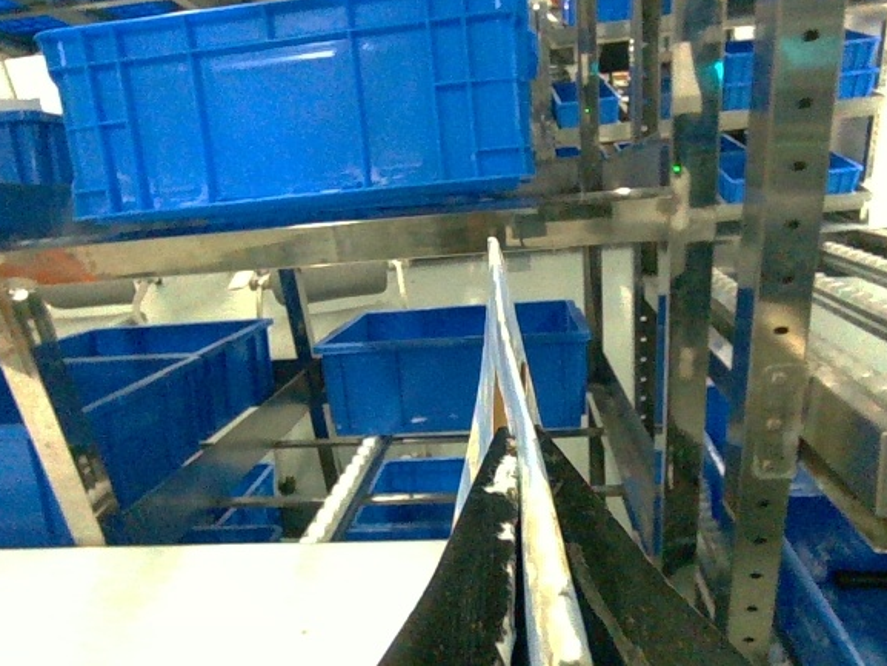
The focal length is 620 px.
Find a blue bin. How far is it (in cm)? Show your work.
Position in the image: (377, 96)
Edges: (69, 140), (531, 77)
Size in pixels = √((531 - 69)² + (140 - 77)²) = 466 px
Physical size ≈ 39.5 cm
Depth = focal length × physical size / size in pixels = 620 × 39.5 / 466 = 52.6 cm
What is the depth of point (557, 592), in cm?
7.0
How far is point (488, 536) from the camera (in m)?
0.071
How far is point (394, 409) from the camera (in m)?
1.039
